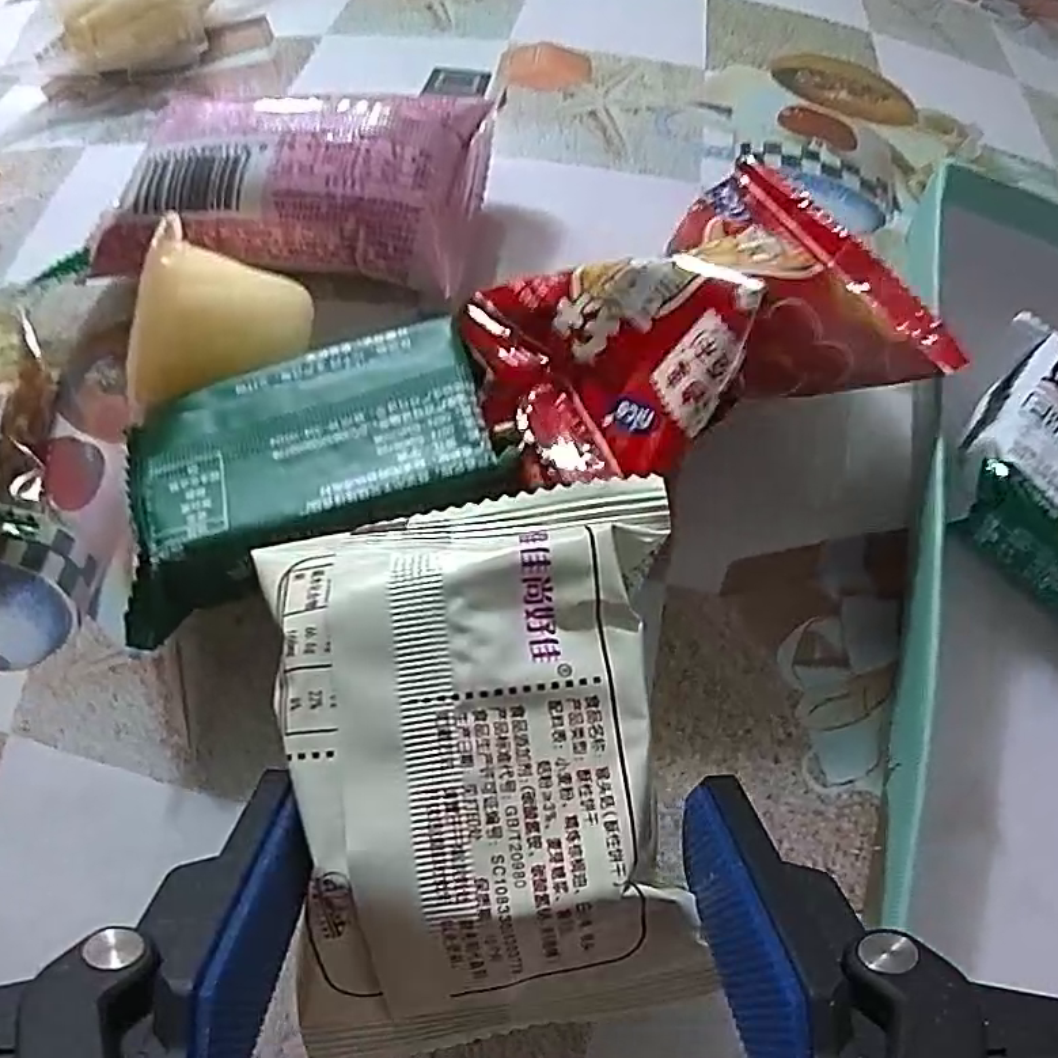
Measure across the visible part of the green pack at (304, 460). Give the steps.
Physical size ≈ 7.2 cm
Endpoints: (134, 536), (476, 385)
Apparent size = √((476 - 134)² + (536 - 385)²) = 374 px
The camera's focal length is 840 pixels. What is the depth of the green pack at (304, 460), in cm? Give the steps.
Distance from the camera = focal length × physical size / apparent size = 840 × 7.2 / 374 = 16.2 cm
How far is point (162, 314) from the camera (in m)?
0.158
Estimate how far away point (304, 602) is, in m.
0.117
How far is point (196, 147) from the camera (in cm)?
18.1
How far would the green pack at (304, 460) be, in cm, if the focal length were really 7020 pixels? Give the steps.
Distance from the camera = focal length × physical size / apparent size = 7020 × 7.2 / 374 = 135.1 cm
